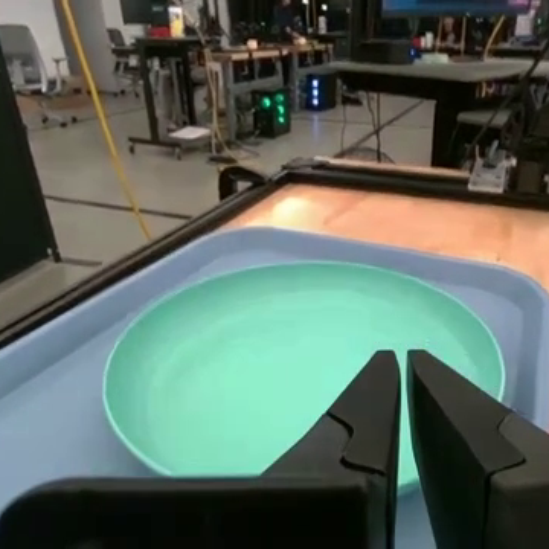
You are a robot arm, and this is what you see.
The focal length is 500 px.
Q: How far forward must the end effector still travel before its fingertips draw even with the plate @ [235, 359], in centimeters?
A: 23.7 centimeters in the pointing direction.
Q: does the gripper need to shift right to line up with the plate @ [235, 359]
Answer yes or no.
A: No.
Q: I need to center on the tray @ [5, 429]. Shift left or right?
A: Left, as far as I can tell.
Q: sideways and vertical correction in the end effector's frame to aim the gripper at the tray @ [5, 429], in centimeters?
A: It's 23.1 centimeters left and 14.0 centimeters down in the gripper's frame.
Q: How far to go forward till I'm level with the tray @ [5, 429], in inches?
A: The tray @ [5, 429] is 6.4 inches ahead.
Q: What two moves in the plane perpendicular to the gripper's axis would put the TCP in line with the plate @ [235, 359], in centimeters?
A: You'd move 9.8 centimeters left and 12.9 centimeters down.
